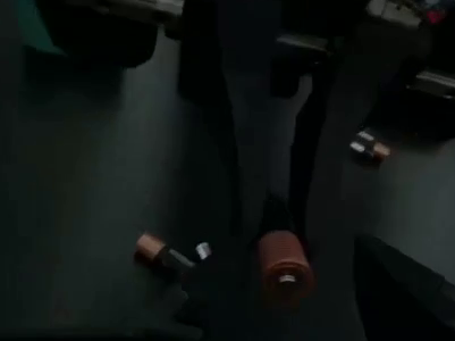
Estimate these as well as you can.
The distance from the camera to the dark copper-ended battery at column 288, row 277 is 95 millimetres.
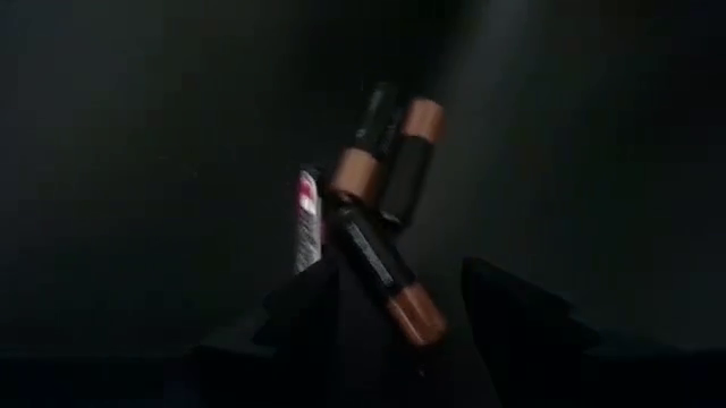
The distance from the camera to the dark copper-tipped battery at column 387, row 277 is 120 millimetres.
